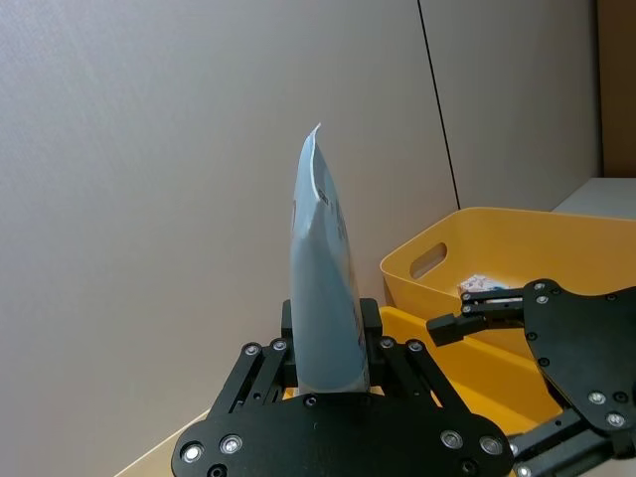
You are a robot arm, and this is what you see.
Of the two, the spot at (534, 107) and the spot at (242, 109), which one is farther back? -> the spot at (534, 107)
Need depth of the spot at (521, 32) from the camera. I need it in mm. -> ~615 millimetres
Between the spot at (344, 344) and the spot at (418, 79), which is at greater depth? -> the spot at (418, 79)
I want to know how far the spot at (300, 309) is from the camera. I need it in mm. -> ~131 millimetres
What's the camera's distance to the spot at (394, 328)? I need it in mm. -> ~493 millimetres
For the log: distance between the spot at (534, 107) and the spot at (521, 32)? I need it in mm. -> ~125 millimetres
